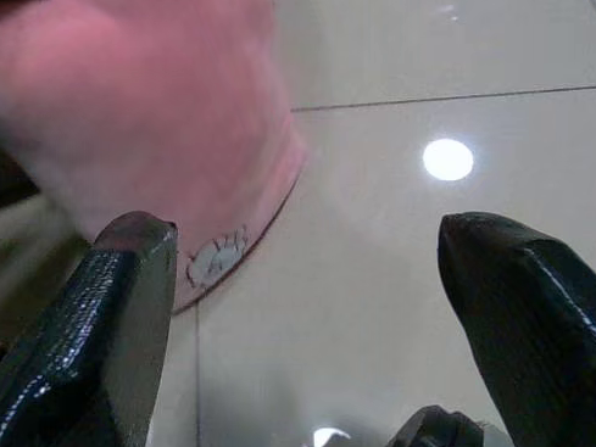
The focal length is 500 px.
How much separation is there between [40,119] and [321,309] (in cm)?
30.7

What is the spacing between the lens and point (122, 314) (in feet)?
0.213

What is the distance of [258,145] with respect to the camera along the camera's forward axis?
1.456ft

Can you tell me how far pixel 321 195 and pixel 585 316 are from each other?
0.471 metres

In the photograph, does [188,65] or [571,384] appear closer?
[571,384]

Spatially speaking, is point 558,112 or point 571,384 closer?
point 571,384

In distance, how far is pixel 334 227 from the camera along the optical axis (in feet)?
1.704

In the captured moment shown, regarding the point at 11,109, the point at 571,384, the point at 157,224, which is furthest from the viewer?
the point at 11,109

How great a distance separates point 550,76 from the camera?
0.599m

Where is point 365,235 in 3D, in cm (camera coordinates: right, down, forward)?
(6.8, 1.2, 51.6)

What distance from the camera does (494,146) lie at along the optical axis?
0.559 m

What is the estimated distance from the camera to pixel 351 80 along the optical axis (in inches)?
23.36

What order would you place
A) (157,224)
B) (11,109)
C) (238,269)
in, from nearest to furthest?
(157,224) → (11,109) → (238,269)

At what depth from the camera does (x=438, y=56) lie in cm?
61.1

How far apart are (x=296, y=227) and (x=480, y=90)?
280 mm

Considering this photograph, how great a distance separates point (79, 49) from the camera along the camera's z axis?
0.876 feet

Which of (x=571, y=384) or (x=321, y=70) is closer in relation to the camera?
(x=571, y=384)

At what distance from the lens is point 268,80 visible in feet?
1.398

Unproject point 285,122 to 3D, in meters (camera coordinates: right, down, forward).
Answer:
(-0.013, -0.101, 0.493)

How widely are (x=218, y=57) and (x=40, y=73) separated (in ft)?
0.416

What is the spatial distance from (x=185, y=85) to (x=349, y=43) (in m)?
0.341

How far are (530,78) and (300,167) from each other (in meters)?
0.302

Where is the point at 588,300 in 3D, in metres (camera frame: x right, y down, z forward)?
(0.037, 0.010, 0.066)
